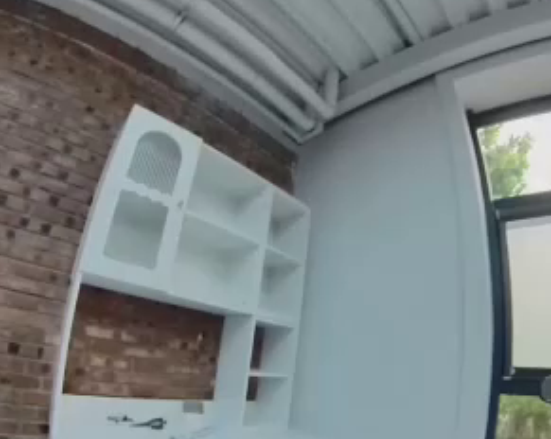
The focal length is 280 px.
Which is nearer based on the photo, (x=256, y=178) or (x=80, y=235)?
(x=80, y=235)

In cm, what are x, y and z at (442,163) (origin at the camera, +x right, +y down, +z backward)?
(81.6, -30.8, -136.5)

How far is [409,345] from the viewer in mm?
1065

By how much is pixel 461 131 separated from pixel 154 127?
140.8 centimetres

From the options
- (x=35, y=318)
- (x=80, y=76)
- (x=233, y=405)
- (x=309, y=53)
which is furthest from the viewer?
(x=309, y=53)

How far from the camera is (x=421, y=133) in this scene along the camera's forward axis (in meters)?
1.531

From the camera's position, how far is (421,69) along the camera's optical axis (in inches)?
63.32

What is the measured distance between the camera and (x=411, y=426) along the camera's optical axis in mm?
885

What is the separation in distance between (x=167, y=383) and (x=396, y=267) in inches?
47.17

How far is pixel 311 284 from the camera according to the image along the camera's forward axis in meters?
1.563

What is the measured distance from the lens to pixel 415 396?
0.941 metres

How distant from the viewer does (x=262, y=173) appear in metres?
1.924

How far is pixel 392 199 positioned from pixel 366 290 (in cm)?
49.6

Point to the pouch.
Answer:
(186, 432)

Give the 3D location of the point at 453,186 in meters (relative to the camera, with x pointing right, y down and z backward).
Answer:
(0.827, -0.189, -1.275)

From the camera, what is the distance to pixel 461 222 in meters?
1.177

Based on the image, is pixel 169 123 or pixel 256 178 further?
pixel 256 178

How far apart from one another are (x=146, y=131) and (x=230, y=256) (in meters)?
0.695
